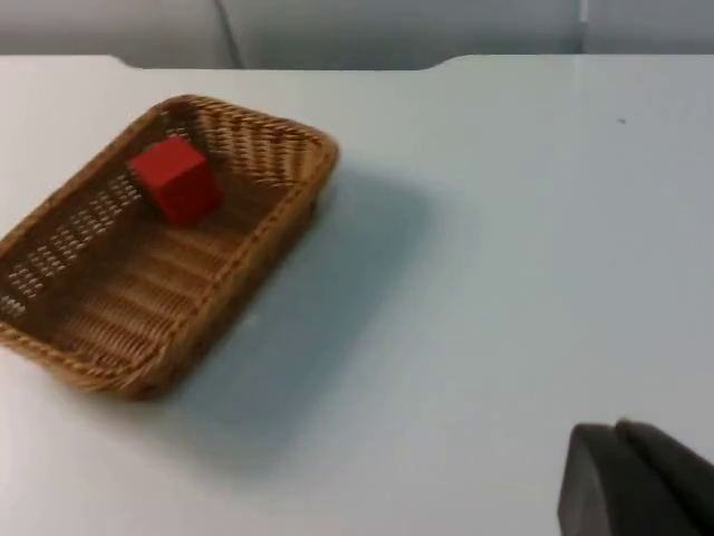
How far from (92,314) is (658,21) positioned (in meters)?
0.654

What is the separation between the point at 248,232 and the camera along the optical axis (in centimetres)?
60.9

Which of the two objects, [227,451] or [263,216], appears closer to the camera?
[227,451]

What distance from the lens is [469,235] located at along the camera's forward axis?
1.938 feet

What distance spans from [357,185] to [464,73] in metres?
0.212

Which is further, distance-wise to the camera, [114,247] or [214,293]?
[114,247]

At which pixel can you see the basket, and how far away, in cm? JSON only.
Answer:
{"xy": [262, 240], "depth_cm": 52.9}

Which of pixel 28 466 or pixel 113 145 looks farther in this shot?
pixel 113 145

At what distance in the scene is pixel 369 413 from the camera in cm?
48.2

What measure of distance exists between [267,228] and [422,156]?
0.666 feet

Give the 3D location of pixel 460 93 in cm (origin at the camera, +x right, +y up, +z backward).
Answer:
(11.1, 20.8, -72.9)

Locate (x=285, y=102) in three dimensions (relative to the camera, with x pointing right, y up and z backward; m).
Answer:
(-0.077, 0.202, -0.743)

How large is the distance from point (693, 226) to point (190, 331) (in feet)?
1.380

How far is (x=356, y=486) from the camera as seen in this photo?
44.7 centimetres

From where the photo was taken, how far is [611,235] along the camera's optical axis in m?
0.578

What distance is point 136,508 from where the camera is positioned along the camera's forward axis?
44.9 centimetres

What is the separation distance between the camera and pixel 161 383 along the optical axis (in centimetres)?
50.0

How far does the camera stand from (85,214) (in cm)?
60.5
